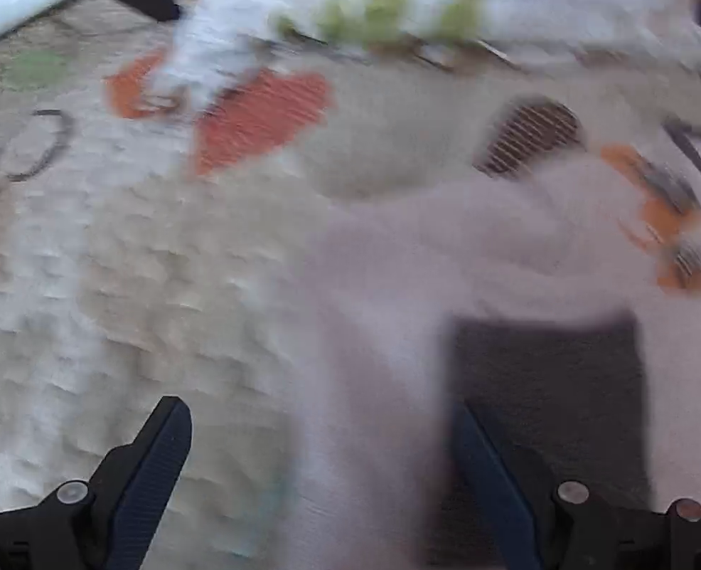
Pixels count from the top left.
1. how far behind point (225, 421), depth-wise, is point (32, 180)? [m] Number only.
0.087
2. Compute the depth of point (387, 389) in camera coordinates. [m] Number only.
0.136
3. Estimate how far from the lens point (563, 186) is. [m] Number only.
0.171
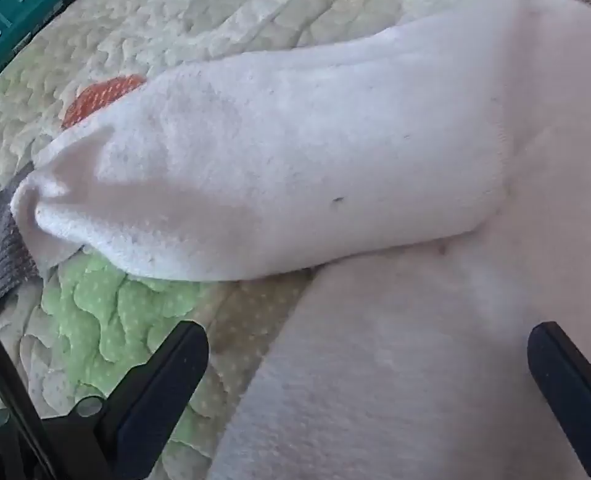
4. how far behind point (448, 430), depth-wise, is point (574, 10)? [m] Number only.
0.082
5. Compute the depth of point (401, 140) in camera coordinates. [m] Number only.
0.138
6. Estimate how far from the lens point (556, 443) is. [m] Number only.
0.091
